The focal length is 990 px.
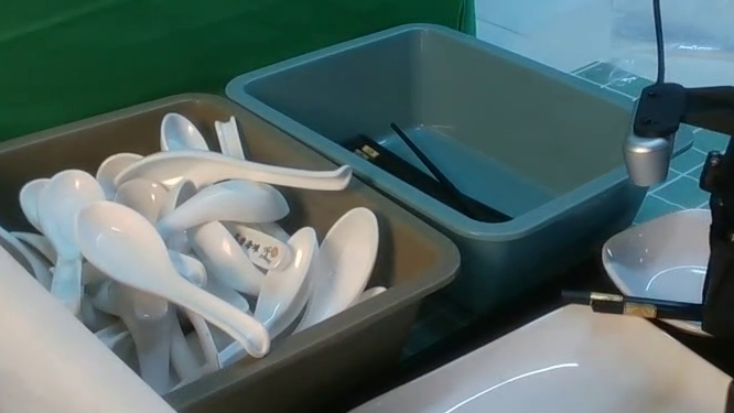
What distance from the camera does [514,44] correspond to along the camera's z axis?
1.124m

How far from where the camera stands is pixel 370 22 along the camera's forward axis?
2.907ft

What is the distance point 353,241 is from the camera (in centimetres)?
61.9

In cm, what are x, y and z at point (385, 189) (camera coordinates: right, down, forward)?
(1.2, -1.1, 65.5)

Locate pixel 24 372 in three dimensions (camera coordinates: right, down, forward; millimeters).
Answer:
(-149, 73, 446)

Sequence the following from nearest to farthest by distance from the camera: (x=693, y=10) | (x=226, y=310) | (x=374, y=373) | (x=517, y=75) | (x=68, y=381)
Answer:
(x=68, y=381)
(x=226, y=310)
(x=374, y=373)
(x=517, y=75)
(x=693, y=10)

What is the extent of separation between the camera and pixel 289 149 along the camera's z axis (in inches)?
27.75

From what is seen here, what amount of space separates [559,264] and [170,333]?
271 millimetres

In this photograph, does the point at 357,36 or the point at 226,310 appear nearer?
the point at 226,310

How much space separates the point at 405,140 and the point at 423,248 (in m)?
0.289

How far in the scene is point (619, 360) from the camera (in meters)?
0.616

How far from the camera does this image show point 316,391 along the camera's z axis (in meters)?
0.563

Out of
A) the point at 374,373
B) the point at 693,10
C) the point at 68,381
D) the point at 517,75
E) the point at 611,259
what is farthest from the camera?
the point at 693,10

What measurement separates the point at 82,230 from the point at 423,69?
413 mm

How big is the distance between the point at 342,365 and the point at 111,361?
0.172m

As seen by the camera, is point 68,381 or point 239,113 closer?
point 68,381

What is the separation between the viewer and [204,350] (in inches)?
21.95

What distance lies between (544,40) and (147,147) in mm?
560

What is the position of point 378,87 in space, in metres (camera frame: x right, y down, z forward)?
(0.010, -0.106, 0.882)

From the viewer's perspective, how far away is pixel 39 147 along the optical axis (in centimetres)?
68.8

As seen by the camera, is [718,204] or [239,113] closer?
[718,204]

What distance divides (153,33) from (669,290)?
0.416m

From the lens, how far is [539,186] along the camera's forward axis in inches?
32.60
